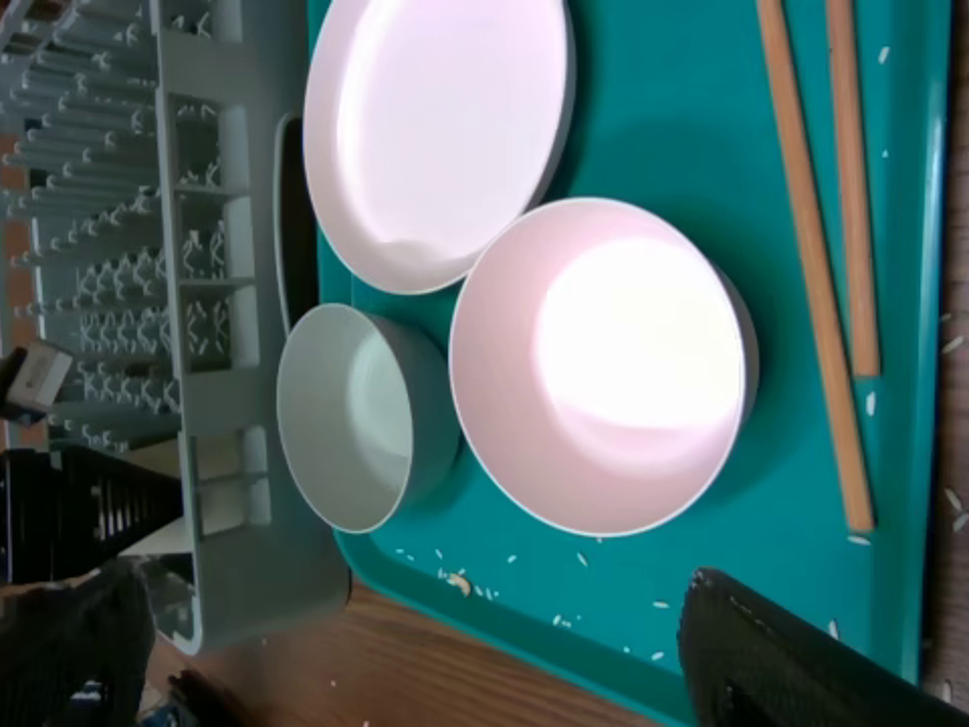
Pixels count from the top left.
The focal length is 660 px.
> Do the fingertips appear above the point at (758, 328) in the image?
No.
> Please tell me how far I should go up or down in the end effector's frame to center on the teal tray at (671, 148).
Up: 4.2 cm.
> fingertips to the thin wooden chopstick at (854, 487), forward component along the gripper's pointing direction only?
10.1 cm.
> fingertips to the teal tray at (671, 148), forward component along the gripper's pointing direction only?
18.8 cm.
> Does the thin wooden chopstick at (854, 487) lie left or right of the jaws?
Right.
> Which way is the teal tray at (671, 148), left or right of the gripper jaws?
Right.
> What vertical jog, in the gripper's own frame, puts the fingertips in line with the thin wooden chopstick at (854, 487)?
Down: 5.2 cm.
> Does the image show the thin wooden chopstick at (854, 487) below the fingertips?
No.
